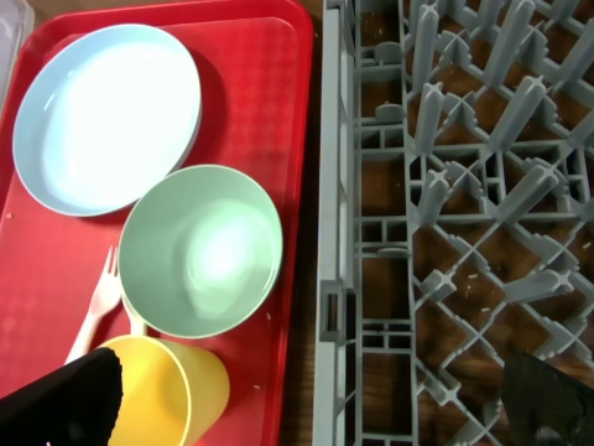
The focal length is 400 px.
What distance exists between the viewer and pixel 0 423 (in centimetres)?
6.2

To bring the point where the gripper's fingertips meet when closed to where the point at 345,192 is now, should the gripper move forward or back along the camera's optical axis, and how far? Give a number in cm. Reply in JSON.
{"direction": "forward", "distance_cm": 13.4}

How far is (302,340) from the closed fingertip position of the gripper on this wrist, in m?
0.200

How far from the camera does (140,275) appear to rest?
29.4 centimetres

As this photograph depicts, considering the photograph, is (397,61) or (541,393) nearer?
(541,393)

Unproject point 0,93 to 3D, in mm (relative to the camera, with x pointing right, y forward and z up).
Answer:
(-299, 412, 131)

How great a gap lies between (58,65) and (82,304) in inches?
8.94

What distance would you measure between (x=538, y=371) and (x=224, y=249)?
0.858ft

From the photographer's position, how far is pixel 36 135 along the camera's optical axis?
0.379 m

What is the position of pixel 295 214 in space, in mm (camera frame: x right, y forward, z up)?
(-1, 303, 6)

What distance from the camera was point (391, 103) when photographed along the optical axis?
0.317 metres

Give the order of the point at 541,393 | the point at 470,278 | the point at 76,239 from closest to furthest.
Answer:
the point at 541,393 < the point at 470,278 < the point at 76,239

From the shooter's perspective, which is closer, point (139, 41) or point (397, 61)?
point (397, 61)

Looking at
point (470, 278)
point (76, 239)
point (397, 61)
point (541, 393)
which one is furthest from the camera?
point (76, 239)

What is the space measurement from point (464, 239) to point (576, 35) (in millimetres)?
181

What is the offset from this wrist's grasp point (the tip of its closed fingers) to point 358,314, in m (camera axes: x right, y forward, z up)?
(0.039, 0.181, -0.028)

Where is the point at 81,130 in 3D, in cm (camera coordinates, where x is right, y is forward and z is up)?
(-20.1, 37.9, 8.6)

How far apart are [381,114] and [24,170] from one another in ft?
1.024

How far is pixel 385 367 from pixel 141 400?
0.540ft

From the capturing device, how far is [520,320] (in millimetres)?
259

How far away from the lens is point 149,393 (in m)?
0.274

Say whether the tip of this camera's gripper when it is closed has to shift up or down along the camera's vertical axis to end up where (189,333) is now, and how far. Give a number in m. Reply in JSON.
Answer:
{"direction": "down", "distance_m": 0.039}

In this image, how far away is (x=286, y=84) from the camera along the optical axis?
0.345 m

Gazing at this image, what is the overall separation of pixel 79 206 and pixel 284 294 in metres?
0.197

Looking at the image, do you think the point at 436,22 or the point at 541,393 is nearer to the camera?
the point at 541,393

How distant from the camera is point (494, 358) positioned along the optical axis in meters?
0.253

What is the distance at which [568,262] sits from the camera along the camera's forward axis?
24.3cm
